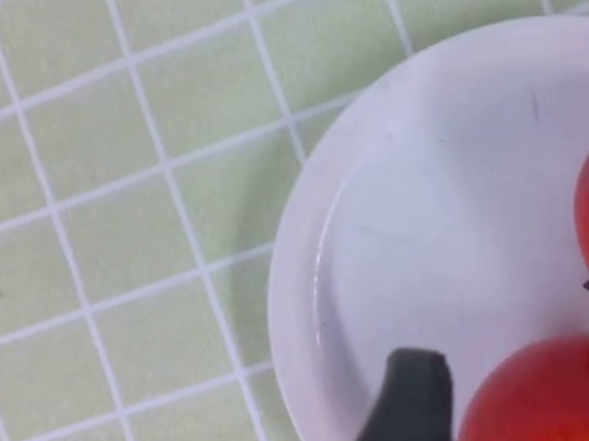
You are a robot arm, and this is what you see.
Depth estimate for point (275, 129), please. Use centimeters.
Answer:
Looks like 34.4 centimeters.
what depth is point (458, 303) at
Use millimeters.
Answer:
Looks like 326 millimeters.
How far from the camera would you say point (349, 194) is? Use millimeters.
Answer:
Roughly 329 millimeters.
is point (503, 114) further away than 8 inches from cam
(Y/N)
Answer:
Y
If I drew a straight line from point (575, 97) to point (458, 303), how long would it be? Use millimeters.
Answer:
79 millimeters
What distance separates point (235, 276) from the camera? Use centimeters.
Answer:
35.1 centimeters, roughly.
